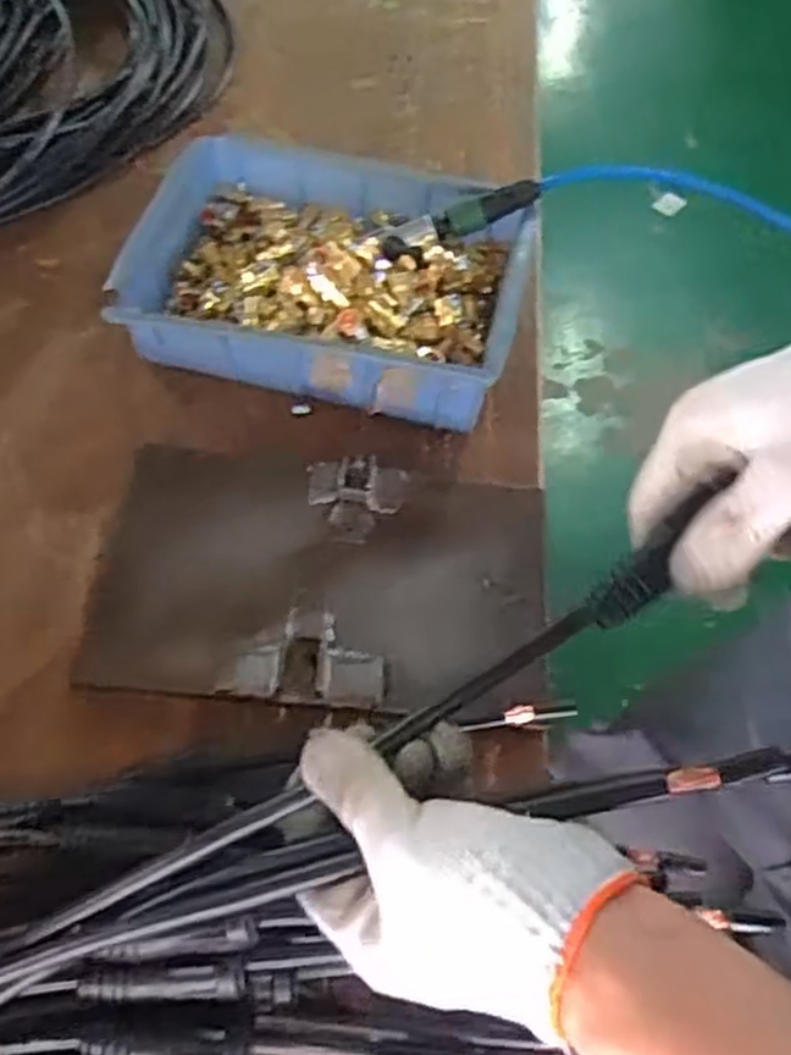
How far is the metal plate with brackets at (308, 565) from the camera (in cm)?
59.8
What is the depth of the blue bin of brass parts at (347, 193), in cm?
71.2
